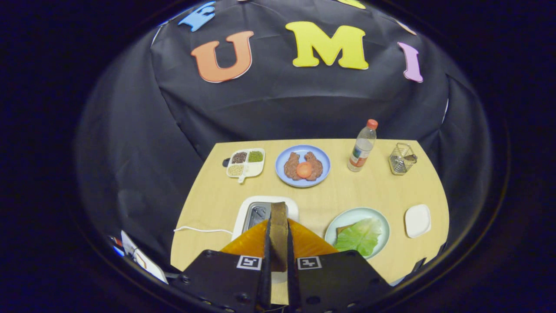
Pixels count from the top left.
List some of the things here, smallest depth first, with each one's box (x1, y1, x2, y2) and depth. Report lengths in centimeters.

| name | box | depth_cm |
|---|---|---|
| green lettuce leaf | [334, 218, 381, 256] | 27.8 |
| light green plate | [324, 207, 390, 259] | 35.4 |
| plastic bottle | [348, 119, 378, 172] | 37.5 |
| tomato slice | [296, 162, 312, 179] | 49.3 |
| brown meat patty | [304, 152, 323, 181] | 50.9 |
| brown meat patty | [284, 152, 301, 181] | 52.2 |
| white divided tray | [226, 148, 265, 183] | 53.3 |
| blue plate | [275, 145, 331, 188] | 58.3 |

